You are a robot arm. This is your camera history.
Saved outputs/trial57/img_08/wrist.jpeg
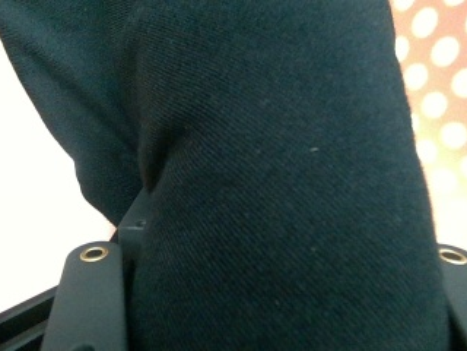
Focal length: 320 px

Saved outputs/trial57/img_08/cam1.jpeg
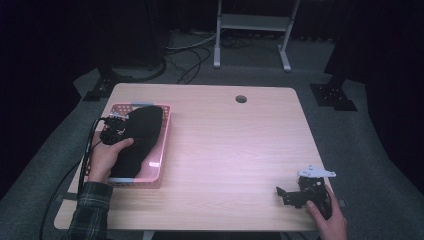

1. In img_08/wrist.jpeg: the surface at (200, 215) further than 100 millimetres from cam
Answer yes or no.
No.
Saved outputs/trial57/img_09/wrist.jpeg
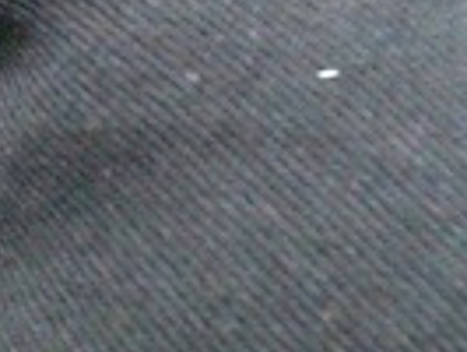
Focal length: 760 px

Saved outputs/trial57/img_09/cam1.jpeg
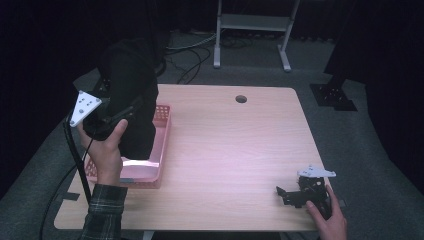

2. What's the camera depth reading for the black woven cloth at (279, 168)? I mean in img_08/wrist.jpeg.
61 millimetres.
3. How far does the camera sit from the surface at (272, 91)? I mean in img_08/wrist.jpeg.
64 millimetres.
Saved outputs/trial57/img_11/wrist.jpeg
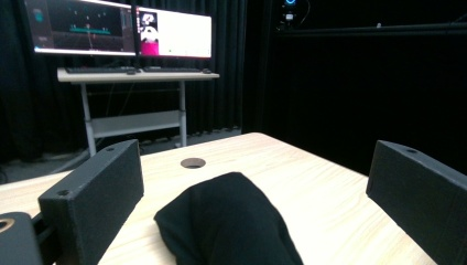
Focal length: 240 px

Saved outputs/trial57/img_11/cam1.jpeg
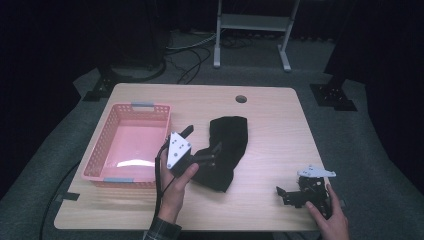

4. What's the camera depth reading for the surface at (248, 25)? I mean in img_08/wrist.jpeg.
68 millimetres.
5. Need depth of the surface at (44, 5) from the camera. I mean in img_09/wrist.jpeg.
64 millimetres.
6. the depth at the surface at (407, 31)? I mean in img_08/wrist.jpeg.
139 millimetres.
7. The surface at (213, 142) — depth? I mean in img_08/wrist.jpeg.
65 millimetres.
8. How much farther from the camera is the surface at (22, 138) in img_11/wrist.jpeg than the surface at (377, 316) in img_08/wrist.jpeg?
1732 millimetres.
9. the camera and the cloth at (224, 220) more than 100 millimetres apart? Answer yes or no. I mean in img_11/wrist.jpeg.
Yes.
